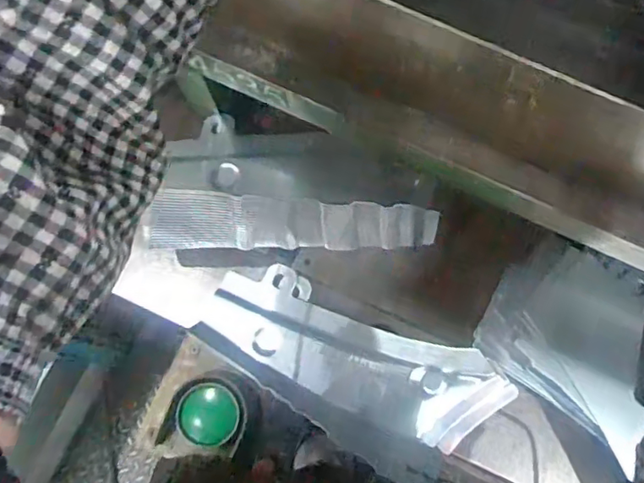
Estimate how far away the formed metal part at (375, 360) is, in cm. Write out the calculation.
Endpoints: (214, 291), (495, 412)
Physical size ≈ 32.6 cm
Size in the image = √((495 - 214)² + (412 - 291)²) = 306 px
Focal length ≈ 570 px
Depth = focal length × physical size / size in the image = 570 × 32.6 / 306 = 60.7 cm
